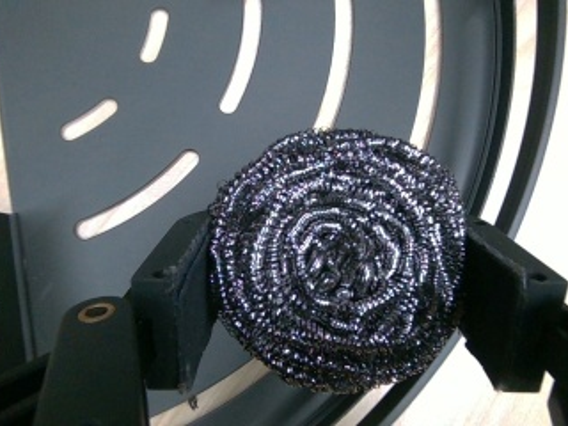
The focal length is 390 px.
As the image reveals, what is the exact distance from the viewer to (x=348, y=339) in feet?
0.257

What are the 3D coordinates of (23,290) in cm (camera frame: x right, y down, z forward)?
(-10.0, 3.0, 15.0)

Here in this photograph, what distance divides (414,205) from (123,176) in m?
0.123

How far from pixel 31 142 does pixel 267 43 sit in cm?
10.7

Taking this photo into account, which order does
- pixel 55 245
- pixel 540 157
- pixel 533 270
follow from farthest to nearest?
pixel 55 245, pixel 540 157, pixel 533 270

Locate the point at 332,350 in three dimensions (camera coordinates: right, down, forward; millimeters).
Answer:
(10, 28, 79)

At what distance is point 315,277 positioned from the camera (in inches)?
3.13

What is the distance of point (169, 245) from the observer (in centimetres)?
7.9

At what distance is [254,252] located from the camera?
8.1 cm

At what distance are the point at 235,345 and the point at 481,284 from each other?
100 mm

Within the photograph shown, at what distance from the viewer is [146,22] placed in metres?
0.169

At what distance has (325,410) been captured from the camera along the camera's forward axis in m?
0.145

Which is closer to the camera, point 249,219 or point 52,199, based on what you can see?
point 249,219

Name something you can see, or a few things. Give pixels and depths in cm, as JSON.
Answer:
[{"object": "slotted tray", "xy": [52, 80], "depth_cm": 16.5}, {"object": "steel scourer", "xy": [336, 258], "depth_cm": 8.0}]

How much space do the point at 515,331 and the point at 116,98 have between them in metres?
0.164

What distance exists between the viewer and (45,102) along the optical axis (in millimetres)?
163

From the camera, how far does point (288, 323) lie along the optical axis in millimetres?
80

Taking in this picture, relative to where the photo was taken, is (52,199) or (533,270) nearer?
(533,270)
